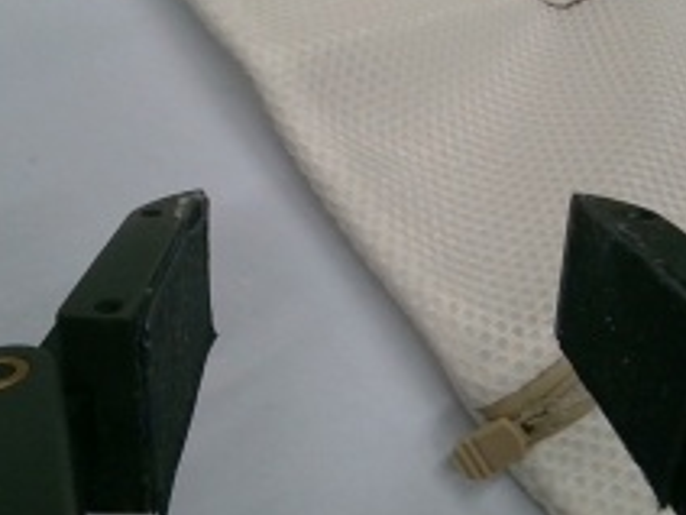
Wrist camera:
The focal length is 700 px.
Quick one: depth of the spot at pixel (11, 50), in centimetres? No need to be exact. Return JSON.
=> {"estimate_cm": 19}
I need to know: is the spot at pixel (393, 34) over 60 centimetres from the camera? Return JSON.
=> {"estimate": false}
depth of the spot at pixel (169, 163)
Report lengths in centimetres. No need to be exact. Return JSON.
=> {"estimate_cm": 19}
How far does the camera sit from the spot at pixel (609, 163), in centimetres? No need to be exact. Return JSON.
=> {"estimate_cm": 24}
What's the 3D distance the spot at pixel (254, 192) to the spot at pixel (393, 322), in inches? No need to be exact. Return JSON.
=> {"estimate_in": 2}
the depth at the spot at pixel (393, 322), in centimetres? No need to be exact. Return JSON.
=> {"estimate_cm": 19}
